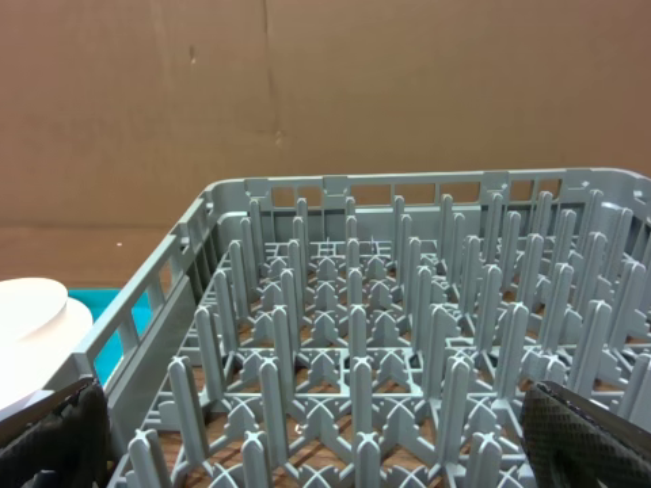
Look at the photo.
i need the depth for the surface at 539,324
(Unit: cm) 39.3 cm.
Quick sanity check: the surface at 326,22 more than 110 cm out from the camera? no
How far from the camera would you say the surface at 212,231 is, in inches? Maybe 18.9 in.
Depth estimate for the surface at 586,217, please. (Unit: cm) Maybe 51.9 cm.
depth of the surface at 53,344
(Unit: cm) I'd estimate 36.3 cm.
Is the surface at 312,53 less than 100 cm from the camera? yes
